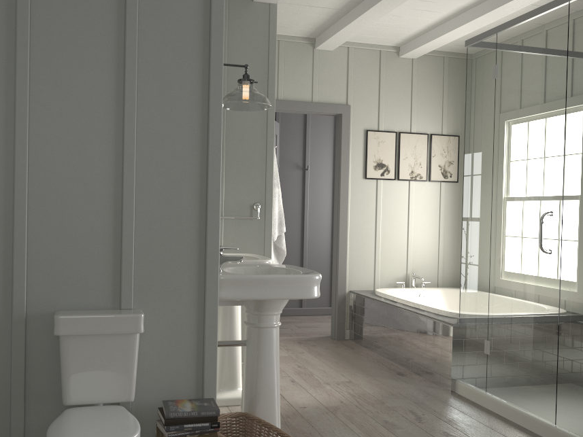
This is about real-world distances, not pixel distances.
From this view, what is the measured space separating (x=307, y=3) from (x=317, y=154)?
99.3 inches

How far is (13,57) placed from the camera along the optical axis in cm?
221

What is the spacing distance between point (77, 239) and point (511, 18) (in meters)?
4.10

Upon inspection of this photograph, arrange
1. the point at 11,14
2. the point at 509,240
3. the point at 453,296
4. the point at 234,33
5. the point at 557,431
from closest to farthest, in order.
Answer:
the point at 11,14, the point at 557,431, the point at 509,240, the point at 234,33, the point at 453,296

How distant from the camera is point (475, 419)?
3.56 metres

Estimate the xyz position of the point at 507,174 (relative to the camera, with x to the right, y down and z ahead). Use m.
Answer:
(1.29, -0.26, 3.69)

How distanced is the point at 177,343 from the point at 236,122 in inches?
87.2

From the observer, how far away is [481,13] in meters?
4.61

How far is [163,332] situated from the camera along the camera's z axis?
2.40 meters

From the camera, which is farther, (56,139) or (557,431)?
(557,431)

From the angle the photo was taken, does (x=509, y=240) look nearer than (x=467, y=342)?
Yes

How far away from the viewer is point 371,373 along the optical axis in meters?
4.50

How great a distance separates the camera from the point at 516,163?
11.8 feet

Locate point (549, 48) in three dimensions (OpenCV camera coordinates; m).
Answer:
(1.40, -0.93, 3.38)

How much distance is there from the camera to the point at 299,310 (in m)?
6.90

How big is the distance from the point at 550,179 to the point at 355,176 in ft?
8.13

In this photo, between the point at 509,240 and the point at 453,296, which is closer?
the point at 509,240

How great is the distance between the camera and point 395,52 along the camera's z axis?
228 inches

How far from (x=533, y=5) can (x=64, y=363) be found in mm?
4218

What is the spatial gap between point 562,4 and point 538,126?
0.64 metres

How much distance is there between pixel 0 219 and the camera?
7.21 ft

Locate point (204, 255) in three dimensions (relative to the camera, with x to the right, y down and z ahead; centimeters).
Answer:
(-36, 15, 244)

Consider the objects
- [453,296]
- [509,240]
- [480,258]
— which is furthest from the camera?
[453,296]
